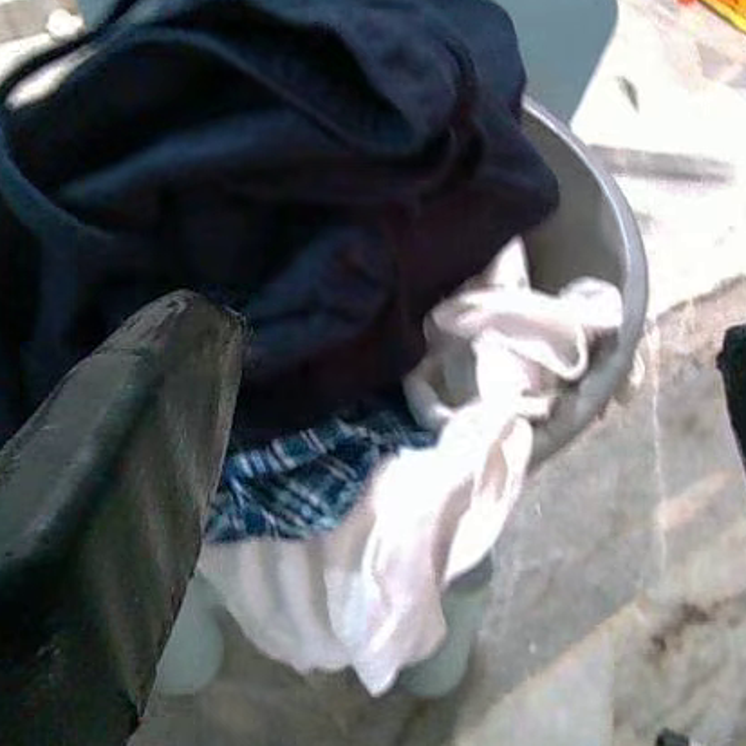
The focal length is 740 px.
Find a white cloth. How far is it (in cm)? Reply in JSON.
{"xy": [338, 600], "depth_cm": 29.6}
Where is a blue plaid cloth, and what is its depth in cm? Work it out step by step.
Location: (289, 488)
Endpoints: (309, 428), (329, 530)
Span in pixels = √((329 - 309)² + (530 - 428)²) = 104 px
Physical span ≈ 4.0 cm
Depth = focal length · physical span / span in pixels = 740 · 4.0 / 104 = 28.5 cm
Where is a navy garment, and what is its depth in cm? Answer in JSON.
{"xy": [306, 158], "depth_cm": 26.0}
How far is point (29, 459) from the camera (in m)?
0.062
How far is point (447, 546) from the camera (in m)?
0.295
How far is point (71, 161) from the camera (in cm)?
25.4
